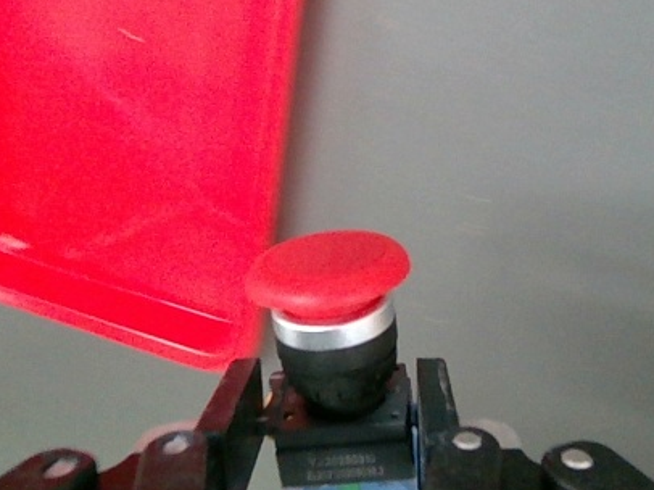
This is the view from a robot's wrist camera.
<question>With the gripper opened to 0.02 m, will the red-capped button at column 321, row 278 fit between the fingers?
a. No b. Yes</question>
<answer>a. No</answer>
<question>depth from camera for the red-capped button at column 321, row 278
a. 0.139 m b. 0.267 m</question>
<answer>a. 0.139 m</answer>
